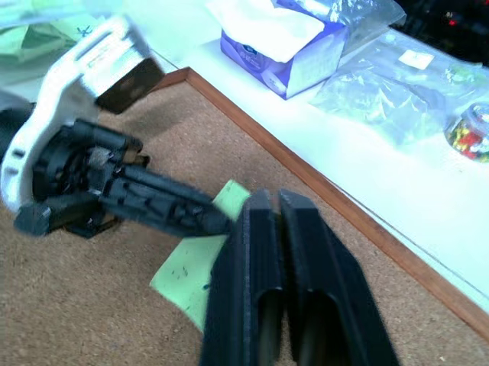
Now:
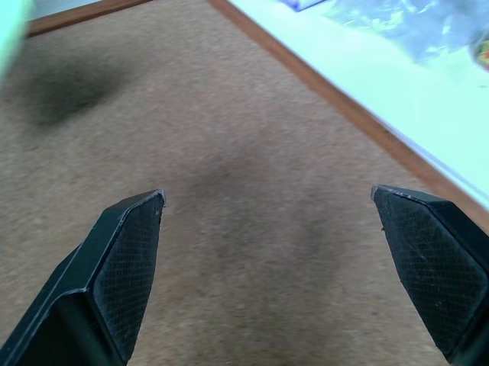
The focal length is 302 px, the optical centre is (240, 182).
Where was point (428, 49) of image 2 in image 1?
[408, 138]
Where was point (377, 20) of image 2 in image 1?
[359, 110]
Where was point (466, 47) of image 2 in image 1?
[441, 134]
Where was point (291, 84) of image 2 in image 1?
[284, 178]
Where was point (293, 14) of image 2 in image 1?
[282, 103]
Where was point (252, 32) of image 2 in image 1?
[245, 125]
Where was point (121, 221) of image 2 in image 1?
on the gripper
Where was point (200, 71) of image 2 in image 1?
[196, 167]
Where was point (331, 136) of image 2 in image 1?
hidden
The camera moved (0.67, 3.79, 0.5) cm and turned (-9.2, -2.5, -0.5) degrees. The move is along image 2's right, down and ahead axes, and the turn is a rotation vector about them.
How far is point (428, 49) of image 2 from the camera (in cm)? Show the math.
Same point in image 1: (408, 138)
Lens distortion: small
Without the rotation = (408, 138) rotated by (9.2, 2.5, 0.5) degrees = (433, 87)
Disparity in y = 87 - 49 = 38 px
Pixels from centre = 87 - 182 = -95 px
Depth = (focal length × move down - pixels from centre × move ahead) / disparity = (302 × 3.79 - (-95) × 0.5) / 38 = (1144.58 - (-47.5)) / 38 = 1192.08 / 38 = 31.4 cm
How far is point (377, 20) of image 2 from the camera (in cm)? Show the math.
Same point in image 1: (359, 110)
Lens distortion: small
Without the rotation = (359, 110) rotated by (9.2, 2.5, 0.5) degrees = (382, 55)
Disparity in y = 55 - 20 = 35 px
Pixels from centre = 55 - 182 = -127 px
Depth = (focal length × move down - pixels from centre × move ahead) / disparity = (302 × 3.79 - (-127) × 0.5) / 35 = (1144.58 - (-63.5)) / 35 = 1208.08 / 35 = 34.5 cm
